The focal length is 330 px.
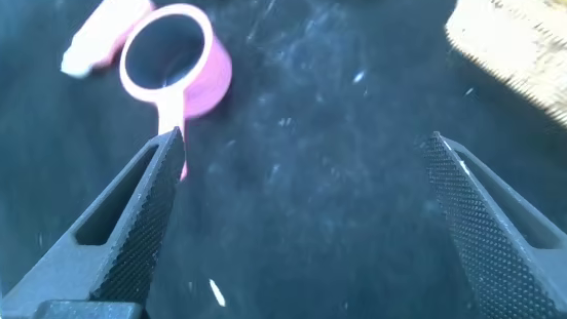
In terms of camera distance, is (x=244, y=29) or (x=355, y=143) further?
(x=244, y=29)

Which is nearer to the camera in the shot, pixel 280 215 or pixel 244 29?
pixel 280 215

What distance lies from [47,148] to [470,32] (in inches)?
16.59

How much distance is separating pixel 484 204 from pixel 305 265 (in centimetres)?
17.4

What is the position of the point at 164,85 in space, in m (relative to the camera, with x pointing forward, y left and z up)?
(0.340, 0.121, 0.076)

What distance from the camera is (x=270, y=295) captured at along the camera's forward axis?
0.249 m

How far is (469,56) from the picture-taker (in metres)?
0.259

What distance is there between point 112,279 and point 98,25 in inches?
14.57

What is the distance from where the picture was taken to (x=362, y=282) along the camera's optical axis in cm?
23.4

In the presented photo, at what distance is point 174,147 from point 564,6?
11.53 inches

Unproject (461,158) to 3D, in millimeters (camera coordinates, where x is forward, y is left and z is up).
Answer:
(111, -59, 0)

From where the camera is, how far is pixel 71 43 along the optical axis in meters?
0.400

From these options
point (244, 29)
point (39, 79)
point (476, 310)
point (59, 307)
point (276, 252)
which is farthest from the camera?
point (39, 79)

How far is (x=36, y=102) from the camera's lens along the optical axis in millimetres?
387

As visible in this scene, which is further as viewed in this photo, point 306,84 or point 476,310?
point 306,84

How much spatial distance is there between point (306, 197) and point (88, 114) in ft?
0.854

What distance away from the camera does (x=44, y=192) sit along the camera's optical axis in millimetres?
343

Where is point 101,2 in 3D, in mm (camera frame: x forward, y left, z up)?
(407, 226, 195)

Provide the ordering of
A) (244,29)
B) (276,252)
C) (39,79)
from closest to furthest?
(276,252) < (244,29) < (39,79)

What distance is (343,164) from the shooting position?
0.263 meters

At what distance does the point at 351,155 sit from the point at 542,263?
18.9cm

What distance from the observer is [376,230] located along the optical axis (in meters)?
0.242

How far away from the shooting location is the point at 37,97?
38.9 centimetres
